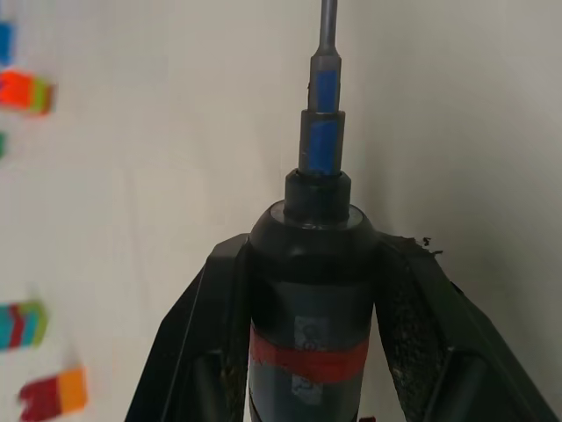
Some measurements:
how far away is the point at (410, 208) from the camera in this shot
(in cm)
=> It's 11.6 cm away.
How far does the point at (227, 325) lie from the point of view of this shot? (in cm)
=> I'd estimate 6.3 cm.
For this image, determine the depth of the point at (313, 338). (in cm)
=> 8.0 cm or so.
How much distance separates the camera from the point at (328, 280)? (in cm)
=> Depth: 7.6 cm.
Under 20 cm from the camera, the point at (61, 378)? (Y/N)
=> N
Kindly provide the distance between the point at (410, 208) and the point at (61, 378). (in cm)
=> It's about 28.7 cm.
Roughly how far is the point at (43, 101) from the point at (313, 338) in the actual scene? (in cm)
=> Roughly 41.4 cm in a straight line.
